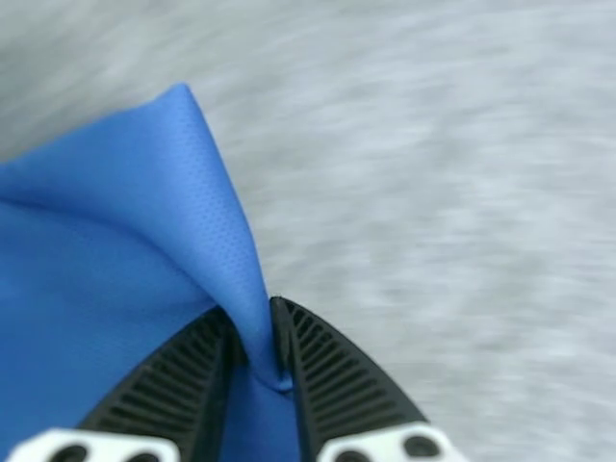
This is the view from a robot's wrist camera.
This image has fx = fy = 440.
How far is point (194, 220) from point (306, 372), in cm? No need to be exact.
roughly 4 centimetres
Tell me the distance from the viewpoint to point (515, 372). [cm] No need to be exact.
roughly 14 centimetres
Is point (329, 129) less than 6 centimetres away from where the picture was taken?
no
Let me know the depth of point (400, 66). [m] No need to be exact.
roughly 0.13 metres
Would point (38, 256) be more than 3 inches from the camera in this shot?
yes
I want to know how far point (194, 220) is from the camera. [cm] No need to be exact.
roughly 11 centimetres
